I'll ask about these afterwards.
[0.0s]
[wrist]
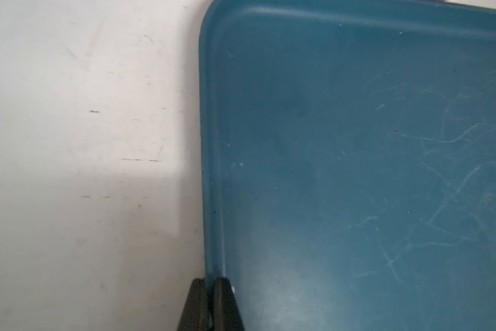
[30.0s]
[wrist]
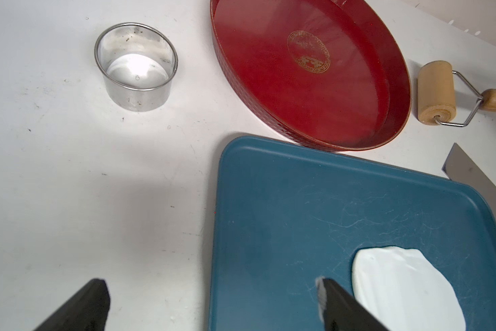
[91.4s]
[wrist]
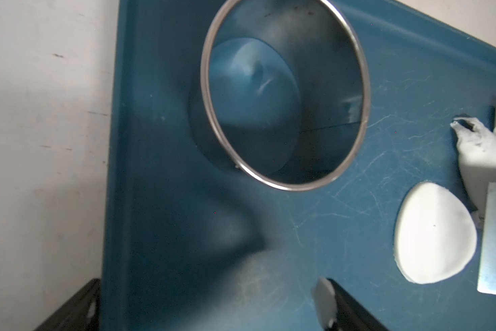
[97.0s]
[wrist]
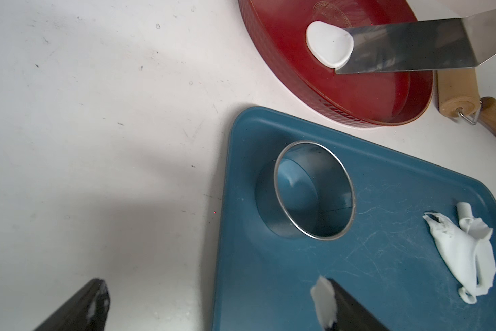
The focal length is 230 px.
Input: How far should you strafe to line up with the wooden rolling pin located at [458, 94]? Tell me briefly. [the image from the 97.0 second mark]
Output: 34.0 centimetres to the right.
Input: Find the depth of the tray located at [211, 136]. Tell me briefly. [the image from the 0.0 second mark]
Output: Its depth is about 10.0 centimetres.
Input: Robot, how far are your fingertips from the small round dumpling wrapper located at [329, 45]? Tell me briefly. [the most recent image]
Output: 29.9 centimetres away.
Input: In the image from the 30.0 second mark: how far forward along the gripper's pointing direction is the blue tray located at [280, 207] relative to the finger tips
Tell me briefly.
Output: Close to 11.9 centimetres.
